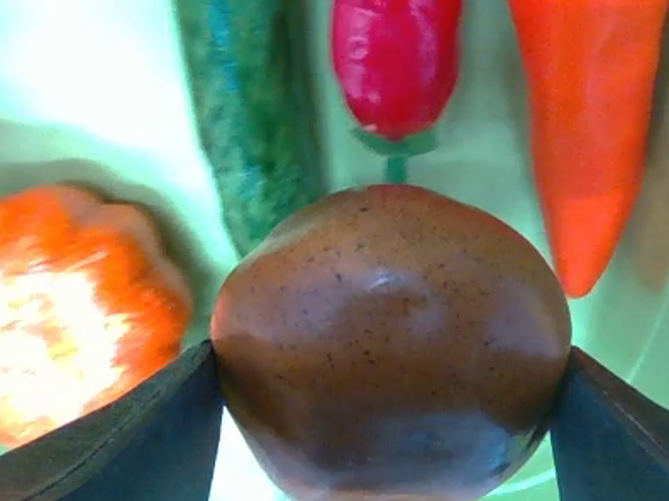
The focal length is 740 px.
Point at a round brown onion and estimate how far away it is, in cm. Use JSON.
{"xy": [388, 310], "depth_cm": 11.3}
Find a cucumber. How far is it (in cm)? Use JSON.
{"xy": [244, 39], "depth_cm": 16.4}
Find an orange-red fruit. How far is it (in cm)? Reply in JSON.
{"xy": [41, 310], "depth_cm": 19.6}
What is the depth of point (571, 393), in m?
0.124
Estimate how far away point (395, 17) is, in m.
0.155
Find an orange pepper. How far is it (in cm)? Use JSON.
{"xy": [583, 22], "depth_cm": 14.6}
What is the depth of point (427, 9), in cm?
15.5
